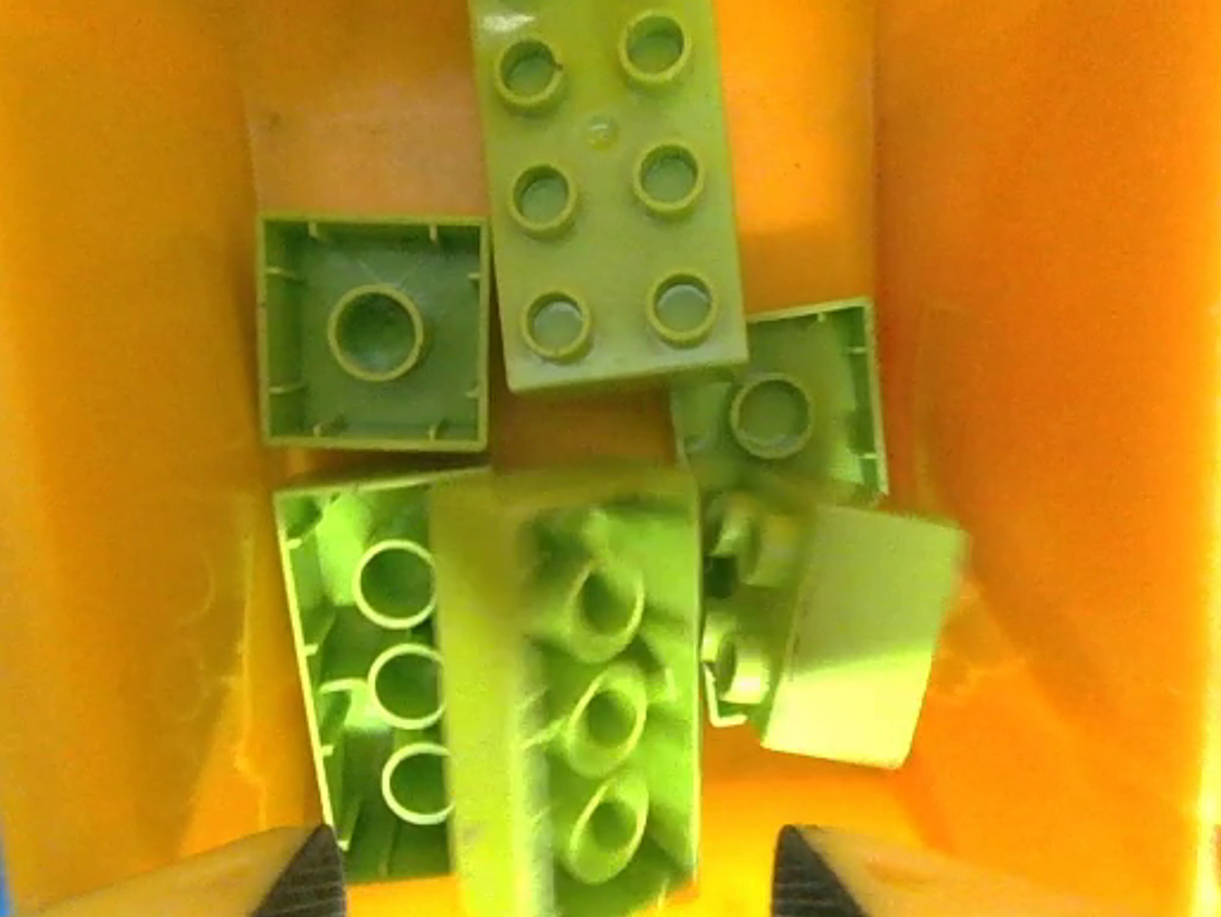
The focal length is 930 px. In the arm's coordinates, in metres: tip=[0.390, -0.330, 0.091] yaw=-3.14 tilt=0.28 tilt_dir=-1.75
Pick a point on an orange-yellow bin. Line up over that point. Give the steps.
Orange-yellow bin: at (58, 435)
Where the gripper would land: (546, 767)
Gap right in the picture ≈ -0.045 m
Gap up in the picture ≈ 0.045 m
Picture right, in the arm's axes = (cos(yaw), sin(yaw)) = (cos(-3.14), sin(-3.14)) = (-1.000, -0.002)
Picture up, in the arm's axes = (-sin(yaw), cos(yaw)) = (0.002, -1.000)
Move = gap right × picture right + gap up × picture up = -0.045 × (-1.000, -0.002) + 0.045 × (0.002, -1.000) = (0.045, -0.045) m
Target = tip + move = (0.390, -0.330) + (0.045, -0.045) = (0.435, -0.375) m
Distance to move = √(0.045² + (-0.045)²) = 0.064 m
Lined up already (within 0.02 m)? 0.064 ≥ 0.02, so no
